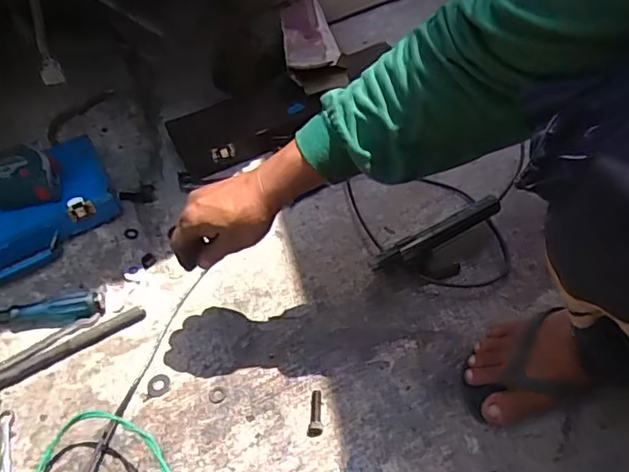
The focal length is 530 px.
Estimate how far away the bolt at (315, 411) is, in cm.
58.5
